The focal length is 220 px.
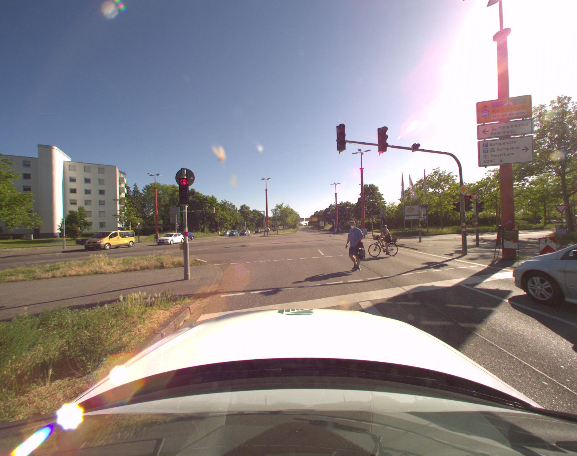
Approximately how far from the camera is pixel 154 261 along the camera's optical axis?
939 centimetres

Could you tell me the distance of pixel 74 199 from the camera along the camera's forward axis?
52859 mm

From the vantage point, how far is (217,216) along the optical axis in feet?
237

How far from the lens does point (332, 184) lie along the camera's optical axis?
55455 millimetres

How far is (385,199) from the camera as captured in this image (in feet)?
215

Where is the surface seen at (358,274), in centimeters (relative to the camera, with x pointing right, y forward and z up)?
(221, 721, -157)

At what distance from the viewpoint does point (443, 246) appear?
1549cm

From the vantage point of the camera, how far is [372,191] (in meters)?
65.6

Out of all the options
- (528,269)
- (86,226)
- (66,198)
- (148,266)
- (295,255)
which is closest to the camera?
(528,269)

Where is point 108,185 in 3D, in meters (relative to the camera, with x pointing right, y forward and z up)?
(-47.88, 56.18, 10.69)

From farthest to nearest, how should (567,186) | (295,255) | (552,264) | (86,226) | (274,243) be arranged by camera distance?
(86,226), (567,186), (274,243), (295,255), (552,264)

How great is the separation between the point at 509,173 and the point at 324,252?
1167 inches

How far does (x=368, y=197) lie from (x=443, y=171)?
28.1 meters

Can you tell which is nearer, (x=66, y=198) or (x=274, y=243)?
(x=274, y=243)

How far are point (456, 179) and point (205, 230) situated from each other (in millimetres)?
64224

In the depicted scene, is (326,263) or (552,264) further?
(326,263)

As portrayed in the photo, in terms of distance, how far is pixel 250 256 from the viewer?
12.1 m

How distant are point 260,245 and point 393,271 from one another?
13876mm

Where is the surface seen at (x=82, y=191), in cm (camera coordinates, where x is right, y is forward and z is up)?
(-5227, 5364, 859)

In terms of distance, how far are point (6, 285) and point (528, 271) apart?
14.7m

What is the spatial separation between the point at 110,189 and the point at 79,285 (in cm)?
6557

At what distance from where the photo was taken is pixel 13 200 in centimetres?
3496

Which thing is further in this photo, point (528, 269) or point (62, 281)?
point (62, 281)
